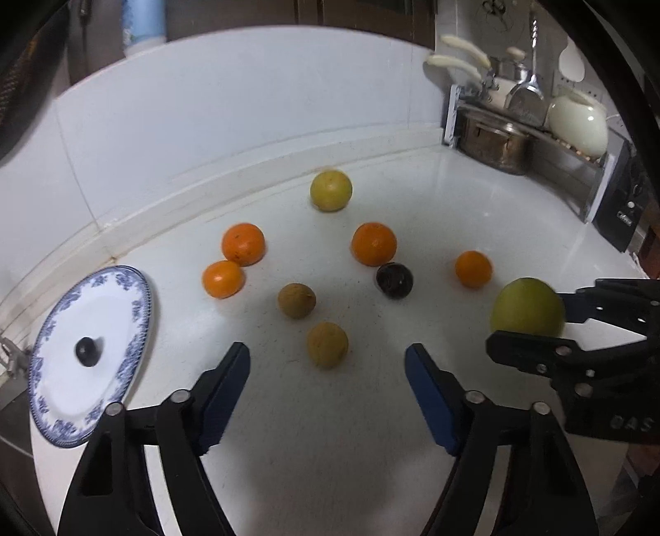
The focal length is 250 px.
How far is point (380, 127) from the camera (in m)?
0.41
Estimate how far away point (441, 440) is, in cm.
6.5
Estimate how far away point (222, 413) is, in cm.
7.6
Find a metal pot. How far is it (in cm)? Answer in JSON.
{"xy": [496, 142], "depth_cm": 39.2}
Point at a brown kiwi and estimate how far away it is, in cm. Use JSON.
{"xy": [327, 344], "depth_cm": 15.2}
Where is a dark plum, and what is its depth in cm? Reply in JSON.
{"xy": [394, 280], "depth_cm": 18.7}
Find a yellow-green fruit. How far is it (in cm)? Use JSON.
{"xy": [331, 190], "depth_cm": 26.7}
